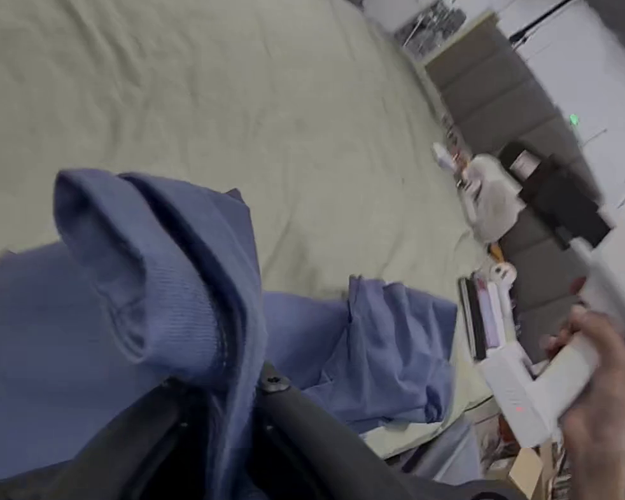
how far away is pixel [525, 184] from the camera in this shot
a: 0.279 m
b: 0.157 m
c: 0.089 m
d: 0.494 m
a

Of pixel [407, 313] and pixel [401, 211], which has the smaller depth?
a: pixel [401, 211]
b: pixel [407, 313]
b

Measured from the camera, is pixel [400, 24] farther than pixel [43, 1]?
a: No
b: Yes
b

How far back from the lens is pixel [385, 291]?
a: 0.688 m
b: 0.354 m
b

What is the distance between the camera and pixel [266, 260]?
a: 0.313 m
b: 0.202 m
a

